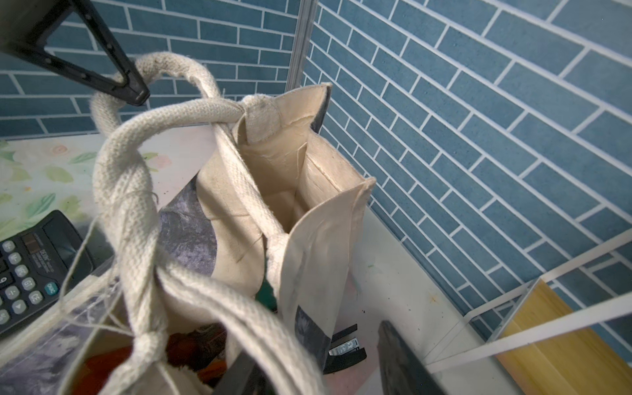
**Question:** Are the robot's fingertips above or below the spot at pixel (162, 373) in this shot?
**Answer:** In the shot, the robot's fingertips are above the spot at pixel (162, 373).

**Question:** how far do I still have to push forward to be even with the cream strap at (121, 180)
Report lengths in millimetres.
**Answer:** 41 millimetres forward.

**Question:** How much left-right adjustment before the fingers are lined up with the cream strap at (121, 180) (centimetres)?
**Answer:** Just about 9.5 centimetres left.

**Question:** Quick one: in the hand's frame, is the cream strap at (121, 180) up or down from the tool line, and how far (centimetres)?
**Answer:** It's 5.0 centimetres up in the gripper's frame.

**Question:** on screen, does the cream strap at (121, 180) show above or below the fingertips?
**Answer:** The cream strap at (121, 180) appears above the fingertips in the photo.

